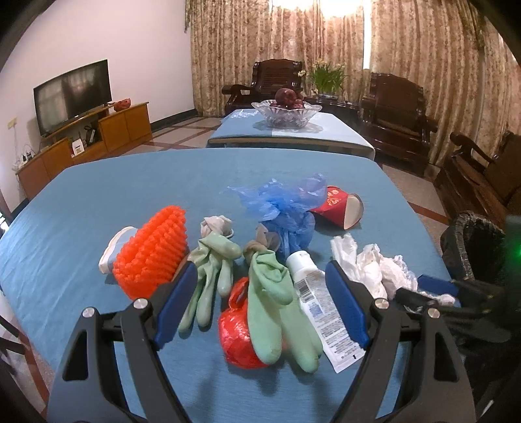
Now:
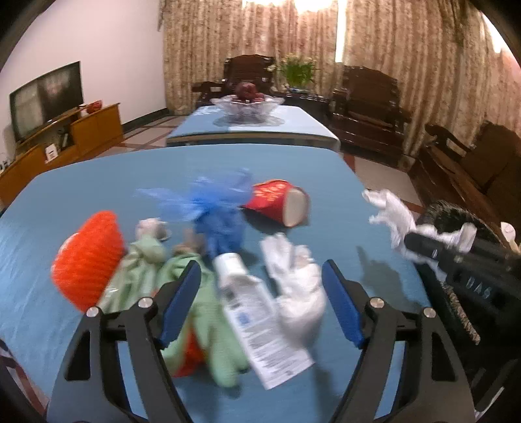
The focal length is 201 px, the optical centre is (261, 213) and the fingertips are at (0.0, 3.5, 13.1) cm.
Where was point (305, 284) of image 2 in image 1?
[374, 277]
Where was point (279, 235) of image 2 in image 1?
[347, 235]
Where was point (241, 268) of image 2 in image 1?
[313, 264]
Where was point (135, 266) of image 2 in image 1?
[205, 262]
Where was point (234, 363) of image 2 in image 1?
[315, 349]
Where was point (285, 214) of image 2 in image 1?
[344, 218]
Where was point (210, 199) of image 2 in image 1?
[283, 201]
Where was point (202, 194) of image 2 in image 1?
[276, 195]
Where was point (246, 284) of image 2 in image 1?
[318, 279]
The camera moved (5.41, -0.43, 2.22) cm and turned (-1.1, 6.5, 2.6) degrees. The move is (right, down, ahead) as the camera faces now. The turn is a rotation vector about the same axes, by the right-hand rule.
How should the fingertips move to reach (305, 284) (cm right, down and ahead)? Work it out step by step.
Match in image 1: (374, 277)
Lens distortion: too large to triangulate
Estimated depth ~ 15.6 cm
Right of the camera ~ 3.6 cm
Down from the camera ~ 5.9 cm
Offset = (right, down, depth) - fingertips = (3.6, 5.9, 15.6) - (0.0, 3.5, 13.1) = (3.6, 2.4, 2.5) cm
Would the fingertips close on that exact spot? no
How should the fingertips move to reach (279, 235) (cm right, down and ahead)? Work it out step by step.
Match in image 1: (347, 235)
Lens distortion: too large to triangulate
Estimated depth ~ 20.0 cm
Right of the camera = (x - centre x) * depth / focal length = (279 - 261) * 20.0 / 201 = 1.8 cm
Down from the camera = (y - centre y) * depth / focal length = (235 - 213) * 20.0 / 201 = 2.2 cm
Offset = (right, down, depth) - fingertips = (1.8, 2.2, 20.0) - (0.0, 3.5, 13.1) = (1.8, -1.3, 6.9) cm
Would the fingertips close on that exact spot? no
